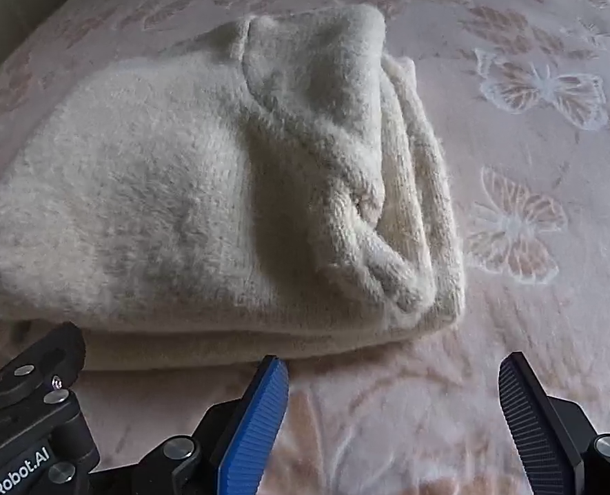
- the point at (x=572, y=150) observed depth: 22.3 centimeters
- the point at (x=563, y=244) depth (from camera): 18.6 centimeters
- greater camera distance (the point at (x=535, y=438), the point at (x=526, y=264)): the point at (x=526, y=264)
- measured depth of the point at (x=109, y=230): 16.3 centimeters
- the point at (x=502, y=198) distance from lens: 21.0 centimeters
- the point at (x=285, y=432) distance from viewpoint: 16.3 centimeters
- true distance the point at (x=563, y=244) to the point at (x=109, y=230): 21.1 centimeters
